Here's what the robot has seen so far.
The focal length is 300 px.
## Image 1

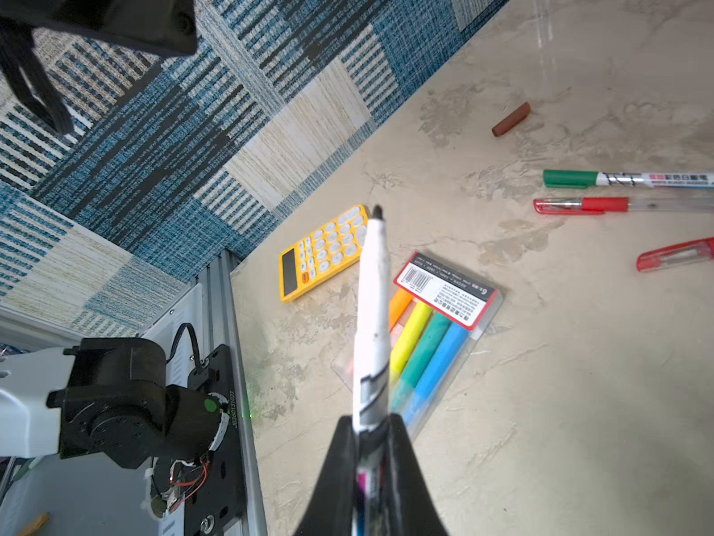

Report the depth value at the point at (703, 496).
Roughly 14.3 cm
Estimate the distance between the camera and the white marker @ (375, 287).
Roughly 8.9 cm
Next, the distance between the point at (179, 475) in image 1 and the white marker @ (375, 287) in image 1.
Roughly 36.5 cm
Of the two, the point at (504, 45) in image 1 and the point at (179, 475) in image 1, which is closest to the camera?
The point at (179, 475) in image 1
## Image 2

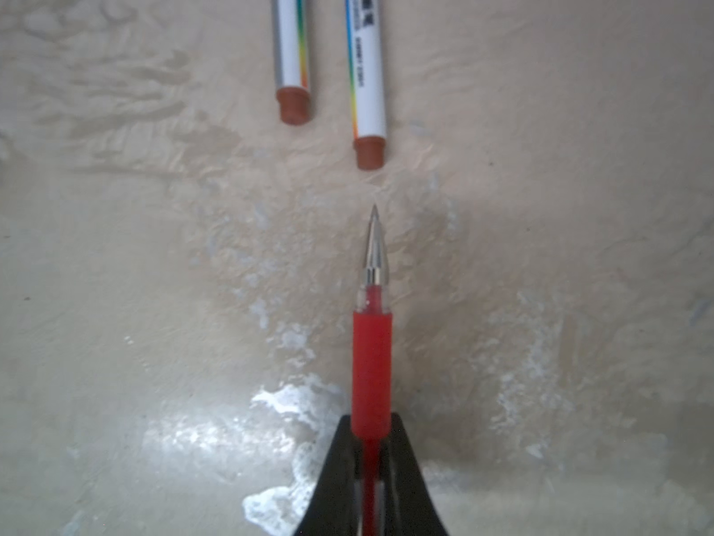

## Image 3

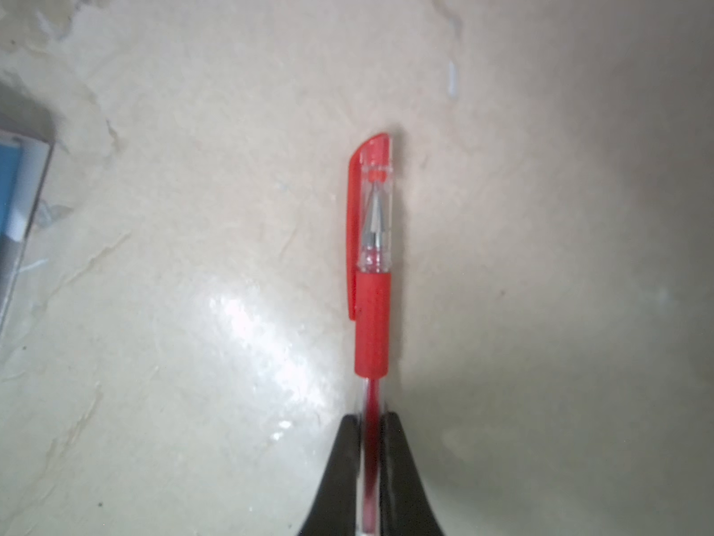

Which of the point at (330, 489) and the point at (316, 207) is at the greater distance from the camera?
The point at (316, 207)
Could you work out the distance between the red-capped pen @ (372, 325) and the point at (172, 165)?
Roughly 8.7 cm
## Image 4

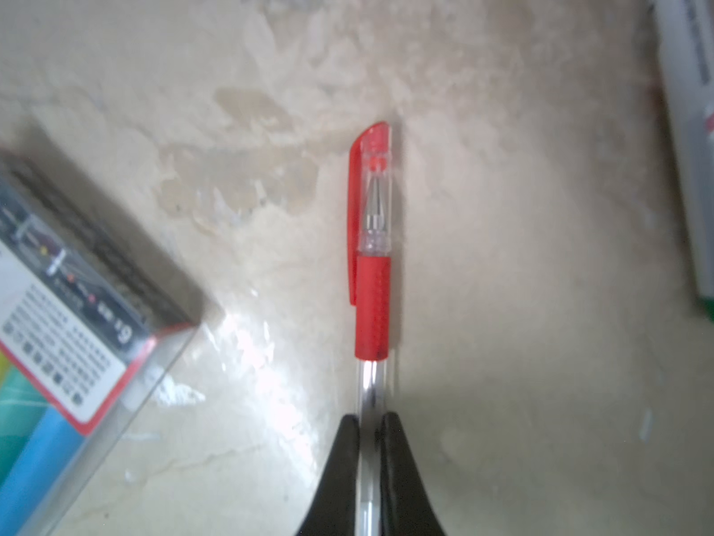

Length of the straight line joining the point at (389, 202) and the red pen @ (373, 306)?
Roughly 3.1 cm
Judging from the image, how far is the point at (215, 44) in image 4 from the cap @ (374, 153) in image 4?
Roughly 6.6 cm
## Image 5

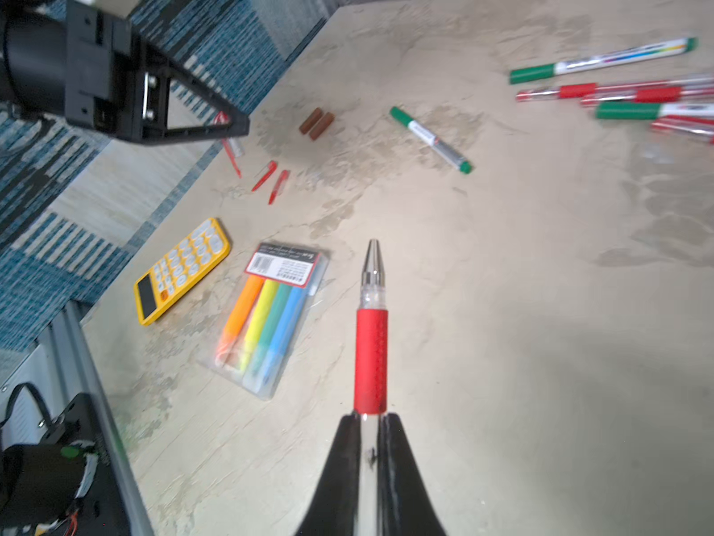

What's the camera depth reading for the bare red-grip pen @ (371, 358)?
Roughly 9.1 cm
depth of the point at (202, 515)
Roughly 25.8 cm
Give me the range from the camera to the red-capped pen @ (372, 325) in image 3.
Roughly 8.9 cm
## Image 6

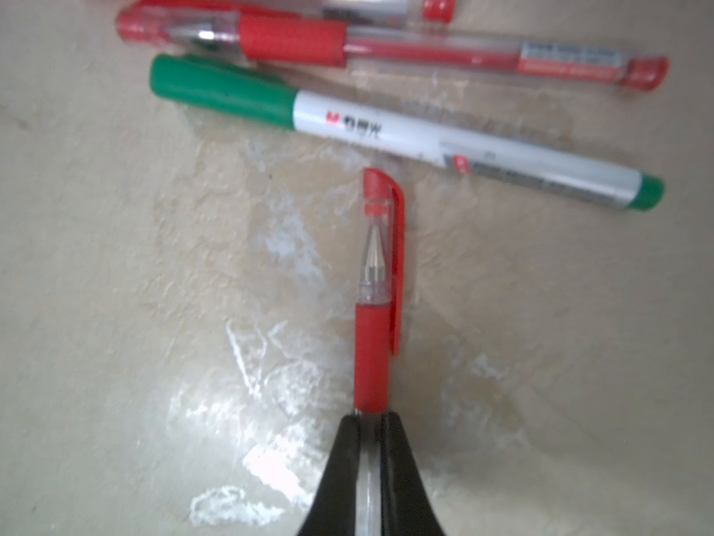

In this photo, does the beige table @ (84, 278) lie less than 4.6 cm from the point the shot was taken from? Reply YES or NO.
NO
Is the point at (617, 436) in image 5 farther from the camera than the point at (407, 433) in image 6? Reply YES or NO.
YES
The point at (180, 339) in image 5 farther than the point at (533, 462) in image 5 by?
Roughly 18.8 cm
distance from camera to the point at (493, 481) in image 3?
Roughly 9.4 cm
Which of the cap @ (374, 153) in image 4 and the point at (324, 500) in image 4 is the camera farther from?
The cap @ (374, 153) in image 4
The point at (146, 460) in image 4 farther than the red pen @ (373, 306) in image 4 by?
Roughly 2.3 cm
